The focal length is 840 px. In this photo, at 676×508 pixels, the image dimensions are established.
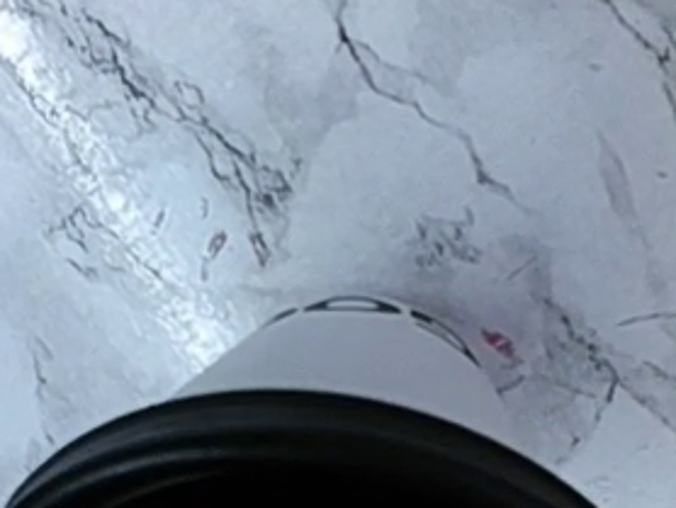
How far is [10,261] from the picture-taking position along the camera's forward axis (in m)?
0.201

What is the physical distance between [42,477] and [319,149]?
0.123m

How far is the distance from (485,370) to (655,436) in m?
0.046

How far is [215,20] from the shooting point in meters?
0.186

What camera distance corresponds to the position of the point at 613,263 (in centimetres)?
18.6

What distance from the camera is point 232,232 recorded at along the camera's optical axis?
0.636 ft

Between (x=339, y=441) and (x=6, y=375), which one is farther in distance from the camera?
(x=6, y=375)

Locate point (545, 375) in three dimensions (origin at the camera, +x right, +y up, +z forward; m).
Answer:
(0.049, -0.028, 0.192)

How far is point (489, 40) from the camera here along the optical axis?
18.1cm

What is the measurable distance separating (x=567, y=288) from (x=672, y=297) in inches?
1.01

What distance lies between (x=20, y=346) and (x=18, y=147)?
0.051m

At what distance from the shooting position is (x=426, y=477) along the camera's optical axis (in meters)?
0.071

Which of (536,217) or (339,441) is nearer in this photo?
(339,441)

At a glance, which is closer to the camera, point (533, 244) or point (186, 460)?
point (186, 460)

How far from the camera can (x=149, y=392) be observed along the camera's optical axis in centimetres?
20.3

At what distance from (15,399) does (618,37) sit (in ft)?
0.570

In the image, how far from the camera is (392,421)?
0.073 m

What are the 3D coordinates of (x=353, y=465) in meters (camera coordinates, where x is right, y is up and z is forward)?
(0.001, -0.018, 0.071)

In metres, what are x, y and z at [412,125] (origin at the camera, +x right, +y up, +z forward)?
(0.016, 0.029, 0.186)

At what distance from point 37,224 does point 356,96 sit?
0.084 m

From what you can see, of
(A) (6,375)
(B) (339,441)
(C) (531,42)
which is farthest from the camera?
(A) (6,375)

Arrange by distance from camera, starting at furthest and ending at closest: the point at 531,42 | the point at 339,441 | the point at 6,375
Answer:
the point at 6,375, the point at 531,42, the point at 339,441

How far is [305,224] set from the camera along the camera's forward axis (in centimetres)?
19.2
